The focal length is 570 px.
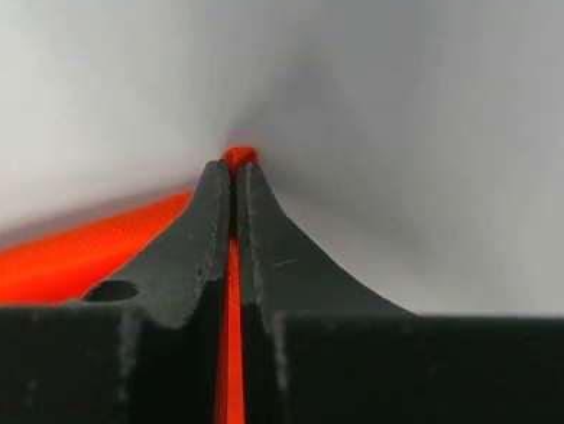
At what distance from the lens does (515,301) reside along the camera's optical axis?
0.545ft

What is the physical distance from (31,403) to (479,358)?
27 millimetres

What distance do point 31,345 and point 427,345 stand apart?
0.024 metres

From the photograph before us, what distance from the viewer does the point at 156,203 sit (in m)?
0.161

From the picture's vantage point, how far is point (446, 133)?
14.5 centimetres

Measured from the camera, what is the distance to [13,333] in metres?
0.035

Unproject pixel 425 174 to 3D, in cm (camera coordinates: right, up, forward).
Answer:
(3.7, 1.1, 15.0)

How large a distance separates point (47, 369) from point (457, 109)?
12.7 centimetres

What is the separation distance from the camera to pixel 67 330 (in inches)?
1.38

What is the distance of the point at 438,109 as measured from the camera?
14.2 cm

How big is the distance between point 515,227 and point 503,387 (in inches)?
5.17

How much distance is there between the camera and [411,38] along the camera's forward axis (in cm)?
13.5

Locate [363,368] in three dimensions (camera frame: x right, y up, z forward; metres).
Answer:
(0.005, -0.009, 0.036)

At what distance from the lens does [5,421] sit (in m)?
0.033

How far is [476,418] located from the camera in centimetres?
3.5

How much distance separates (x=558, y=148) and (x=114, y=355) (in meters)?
0.140

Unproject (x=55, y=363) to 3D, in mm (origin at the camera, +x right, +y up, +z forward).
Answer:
(-14, -9, 34)
